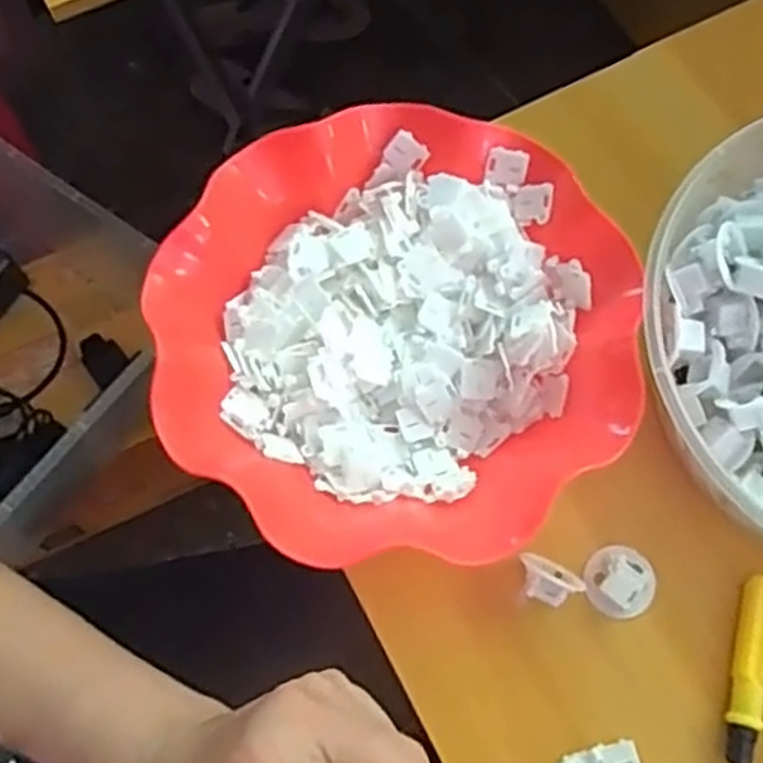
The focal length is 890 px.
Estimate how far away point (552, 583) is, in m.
0.40
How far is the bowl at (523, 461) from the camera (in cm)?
42.8
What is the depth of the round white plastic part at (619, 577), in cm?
41.2
